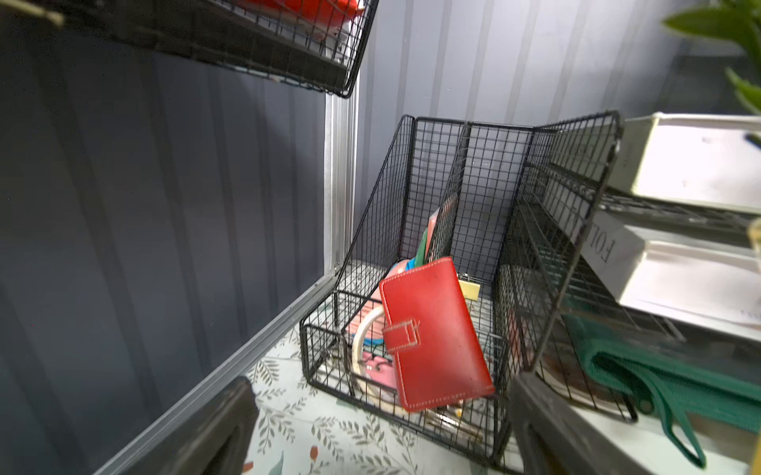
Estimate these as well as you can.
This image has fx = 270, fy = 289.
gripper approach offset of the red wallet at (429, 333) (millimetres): 101
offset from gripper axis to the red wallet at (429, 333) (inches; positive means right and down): 1.6, 3.1
